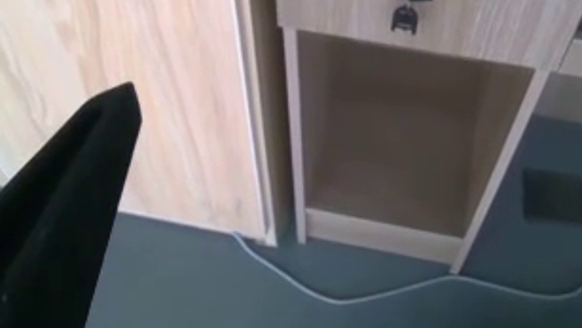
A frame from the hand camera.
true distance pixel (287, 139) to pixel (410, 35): 12 inches.
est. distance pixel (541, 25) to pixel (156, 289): 27 inches.
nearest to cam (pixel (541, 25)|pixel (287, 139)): Pixel (541, 25).
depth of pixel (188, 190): 34 inches.
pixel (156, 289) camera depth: 39 inches.
